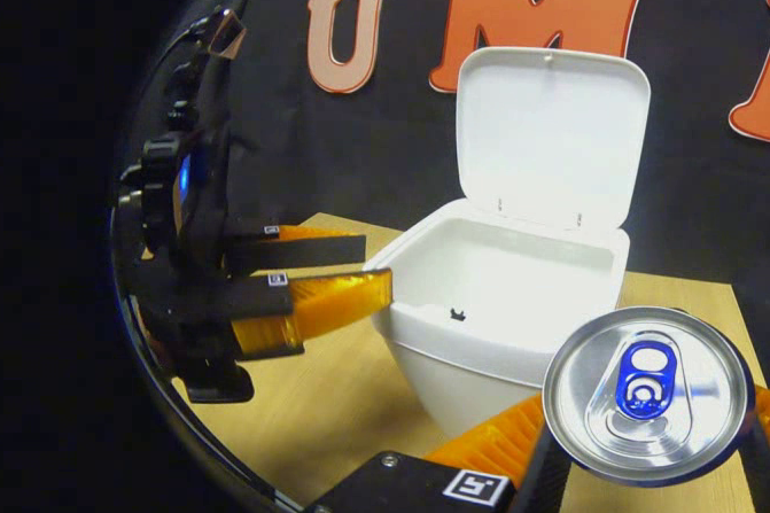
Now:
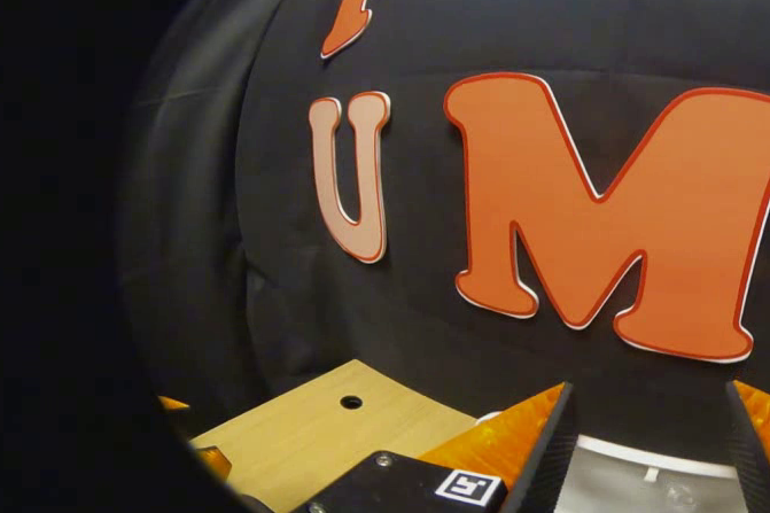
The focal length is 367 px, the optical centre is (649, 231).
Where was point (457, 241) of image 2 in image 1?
[434, 49]
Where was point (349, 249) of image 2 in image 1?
[333, 88]
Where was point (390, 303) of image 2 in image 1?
[365, 118]
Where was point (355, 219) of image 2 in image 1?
[345, 61]
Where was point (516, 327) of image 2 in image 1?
hidden
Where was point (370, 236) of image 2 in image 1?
[359, 68]
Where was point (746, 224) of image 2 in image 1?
[623, 12]
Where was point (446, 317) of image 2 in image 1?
[410, 117]
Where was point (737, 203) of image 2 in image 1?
[617, 4]
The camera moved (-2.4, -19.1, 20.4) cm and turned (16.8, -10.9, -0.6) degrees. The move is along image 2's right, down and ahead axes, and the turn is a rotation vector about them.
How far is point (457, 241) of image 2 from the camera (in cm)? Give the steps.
In image 1: (434, 49)
Lens distortion: too large to triangulate
Depth by eye: about 36.5 cm
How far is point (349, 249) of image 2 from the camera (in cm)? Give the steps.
In image 1: (333, 88)
Lens distortion: too large to triangulate
Depth by eye: about 43.8 cm
